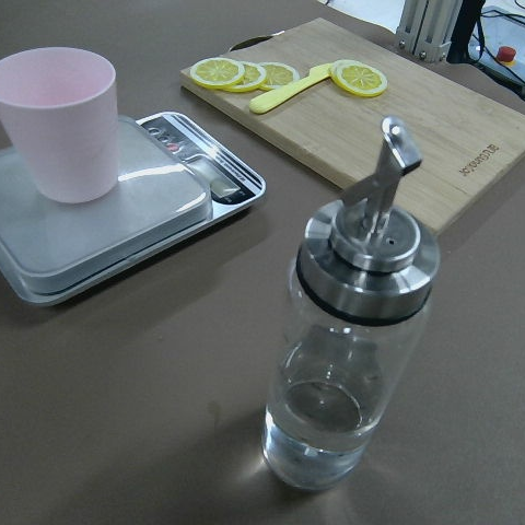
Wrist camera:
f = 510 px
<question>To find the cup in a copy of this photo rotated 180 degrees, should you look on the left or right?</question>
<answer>Right</answer>
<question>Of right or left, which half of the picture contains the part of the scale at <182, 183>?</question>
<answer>Left</answer>
